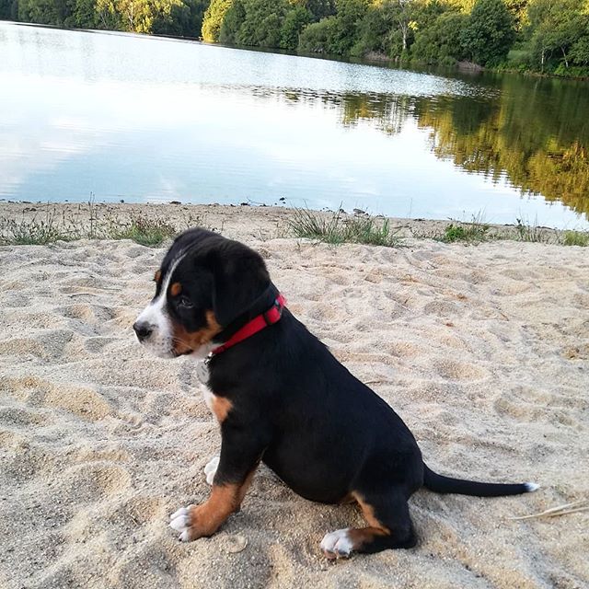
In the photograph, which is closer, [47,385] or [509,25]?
[47,385]

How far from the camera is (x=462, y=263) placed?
7723mm

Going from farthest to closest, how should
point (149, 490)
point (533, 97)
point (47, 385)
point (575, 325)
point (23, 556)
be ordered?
point (533, 97), point (575, 325), point (47, 385), point (149, 490), point (23, 556)

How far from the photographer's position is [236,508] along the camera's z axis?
9.37 feet

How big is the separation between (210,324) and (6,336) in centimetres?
285

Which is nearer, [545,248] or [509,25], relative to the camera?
[545,248]

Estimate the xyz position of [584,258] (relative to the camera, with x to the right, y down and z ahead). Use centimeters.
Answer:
(432, -54, 818)

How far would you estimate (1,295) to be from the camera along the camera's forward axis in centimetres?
547

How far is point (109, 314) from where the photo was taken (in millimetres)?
5402

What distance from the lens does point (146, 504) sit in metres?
2.96

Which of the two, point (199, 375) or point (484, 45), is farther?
point (484, 45)

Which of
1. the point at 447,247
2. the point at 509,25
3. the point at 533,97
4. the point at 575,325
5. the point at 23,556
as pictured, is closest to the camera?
the point at 23,556

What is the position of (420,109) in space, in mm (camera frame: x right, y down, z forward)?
(7812, -11475, 34219)

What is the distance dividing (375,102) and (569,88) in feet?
93.7

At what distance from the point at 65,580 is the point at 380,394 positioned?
2.63 m

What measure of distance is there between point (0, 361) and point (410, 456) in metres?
3.29

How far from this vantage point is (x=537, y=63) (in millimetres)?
71750

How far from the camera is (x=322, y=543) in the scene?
9.05ft

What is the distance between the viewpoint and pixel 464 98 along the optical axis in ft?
136

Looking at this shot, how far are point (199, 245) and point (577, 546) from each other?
2.54 m

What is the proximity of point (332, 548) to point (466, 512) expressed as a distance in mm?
896

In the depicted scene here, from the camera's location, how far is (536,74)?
7169 cm

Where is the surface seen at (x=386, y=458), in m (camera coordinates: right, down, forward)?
(0.48, 0.85, 2.86)
